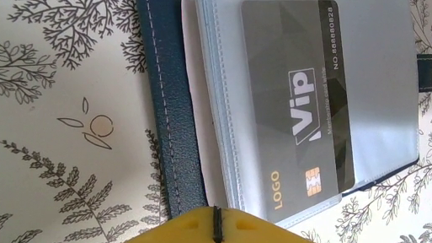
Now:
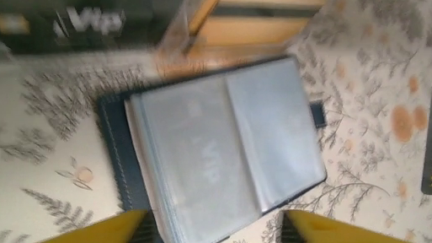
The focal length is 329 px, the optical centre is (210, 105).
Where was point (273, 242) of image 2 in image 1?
[348, 233]
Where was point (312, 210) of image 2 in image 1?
[396, 194]
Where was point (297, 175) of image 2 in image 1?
[389, 150]
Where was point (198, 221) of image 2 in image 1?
[264, 205]
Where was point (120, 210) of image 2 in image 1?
[152, 182]
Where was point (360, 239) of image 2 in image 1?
on the gripper
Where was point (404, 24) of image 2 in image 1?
out of view
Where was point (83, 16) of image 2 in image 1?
out of view
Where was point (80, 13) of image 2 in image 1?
out of view
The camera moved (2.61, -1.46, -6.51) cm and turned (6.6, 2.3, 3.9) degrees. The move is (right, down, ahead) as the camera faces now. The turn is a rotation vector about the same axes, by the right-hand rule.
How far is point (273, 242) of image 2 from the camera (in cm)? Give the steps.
In image 1: (348, 233)
Lens distortion: small
Without the rotation = (348, 233) rotated by (-6.6, -2.3, -3.9) degrees = (349, 266)
Parallax in x = 349 - 273 = 76 px
Pixels from centre = 349 - 210 = 139 px
Depth = (focal length * move right - pixels from centre * move ahead) / parallax = (329 * 2.61 - 139 * (-6.51)) / 76 = (858.69 - (-904.89)) / 76 = 1763.58 / 76 = 23.2 cm
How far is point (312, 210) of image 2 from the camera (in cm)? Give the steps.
In image 1: (396, 194)
Lens distortion: small
Without the rotation = (396, 194) rotated by (-6.6, -2.3, -3.9) degrees = (392, 221)
Parallax in x = 392 - 312 = 80 px
Pixels from centre = 392 - 210 = 182 px
Depth = (focal length * move right - pixels from centre * move ahead) / parallax = (329 * 2.61 - 182 * (-6.51)) / 80 = (858.69 - (-1184.82)) / 80 = 2043.51 / 80 = 25.5 cm
